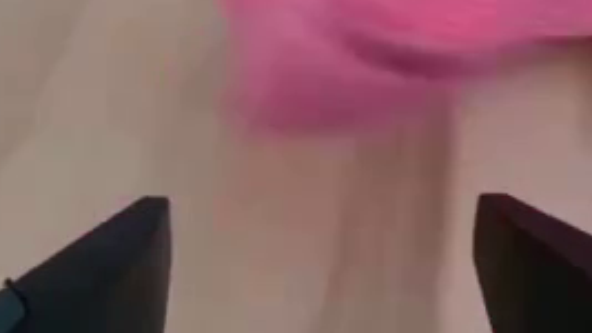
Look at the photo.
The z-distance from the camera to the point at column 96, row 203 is 14.2cm.
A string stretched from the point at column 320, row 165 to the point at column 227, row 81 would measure 2.9cm.
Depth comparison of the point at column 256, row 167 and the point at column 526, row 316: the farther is the point at column 256, row 167.
